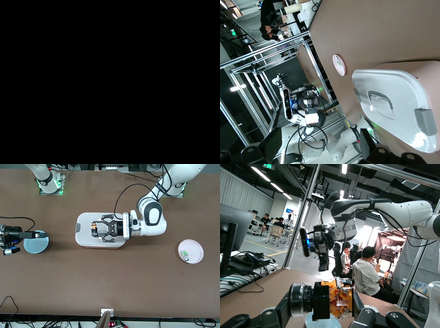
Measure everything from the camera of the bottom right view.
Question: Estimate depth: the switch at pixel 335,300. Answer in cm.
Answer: It's roughly 13.8 cm from the lens.

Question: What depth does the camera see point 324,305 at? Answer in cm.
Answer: Somewhere near 13.5 cm.

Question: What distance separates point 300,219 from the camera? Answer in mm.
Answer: That's 1270 mm.

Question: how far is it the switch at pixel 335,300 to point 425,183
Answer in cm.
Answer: Roughly 145.9 cm in a straight line.

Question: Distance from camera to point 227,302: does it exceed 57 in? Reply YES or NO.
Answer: NO

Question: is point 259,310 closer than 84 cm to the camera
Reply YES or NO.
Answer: YES

